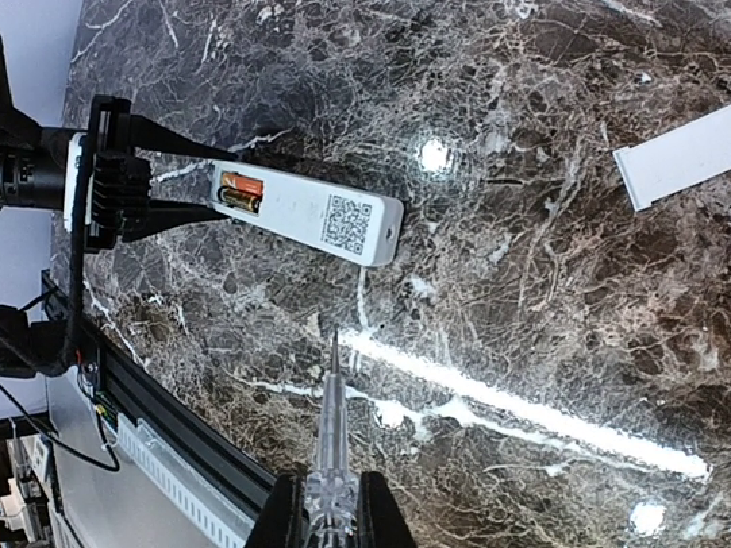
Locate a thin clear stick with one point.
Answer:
(331, 433)

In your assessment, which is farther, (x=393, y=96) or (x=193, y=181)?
(x=193, y=181)

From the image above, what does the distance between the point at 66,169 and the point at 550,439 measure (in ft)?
1.01

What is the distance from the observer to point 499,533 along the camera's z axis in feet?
0.70

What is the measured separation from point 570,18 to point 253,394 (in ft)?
1.00

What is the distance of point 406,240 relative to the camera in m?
0.24

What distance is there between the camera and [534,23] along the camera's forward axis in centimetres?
18.7

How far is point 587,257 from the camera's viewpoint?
185 mm

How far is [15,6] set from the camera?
490 millimetres

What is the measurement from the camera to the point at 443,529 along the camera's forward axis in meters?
0.23

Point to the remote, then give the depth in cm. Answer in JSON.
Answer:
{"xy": [308, 215], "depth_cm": 25.2}

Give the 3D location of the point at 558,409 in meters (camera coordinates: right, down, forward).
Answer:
(0.089, 0.062, 0.195)

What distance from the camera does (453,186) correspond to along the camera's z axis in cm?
22.1

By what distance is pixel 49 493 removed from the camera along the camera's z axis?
80.2 centimetres

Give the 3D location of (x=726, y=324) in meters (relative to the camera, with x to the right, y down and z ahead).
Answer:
(0.148, 0.022, 0.150)

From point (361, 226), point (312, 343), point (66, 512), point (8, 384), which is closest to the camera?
point (361, 226)

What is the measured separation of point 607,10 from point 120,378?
0.54 metres

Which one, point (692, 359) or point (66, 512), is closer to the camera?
point (692, 359)

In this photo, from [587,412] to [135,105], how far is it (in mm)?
470
